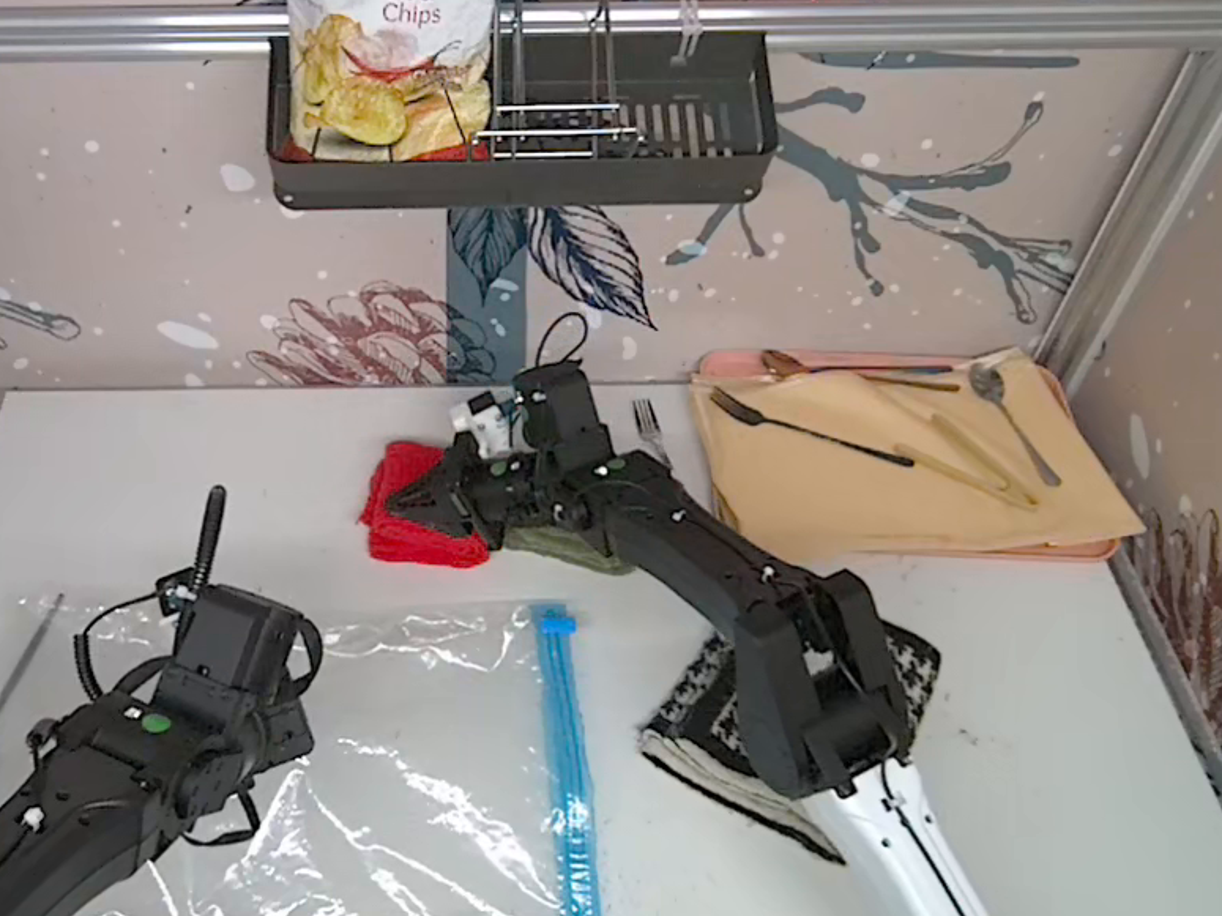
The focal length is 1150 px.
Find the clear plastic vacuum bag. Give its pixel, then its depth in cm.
(437, 800), 87.7 cm
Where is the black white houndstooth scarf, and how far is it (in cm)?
(699, 727), 92.9 cm
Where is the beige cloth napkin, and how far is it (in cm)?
(978, 451), 117.0 cm
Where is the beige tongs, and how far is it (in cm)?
(1008, 483), 114.5 cm
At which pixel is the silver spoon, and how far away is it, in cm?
(986, 380), 122.8 cm
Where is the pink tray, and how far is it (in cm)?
(759, 361), 125.3 cm
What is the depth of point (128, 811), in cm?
56.2
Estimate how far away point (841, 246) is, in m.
1.183
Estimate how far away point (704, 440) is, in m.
1.176
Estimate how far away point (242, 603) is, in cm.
67.7
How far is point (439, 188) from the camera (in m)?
0.921
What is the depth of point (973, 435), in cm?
118.2
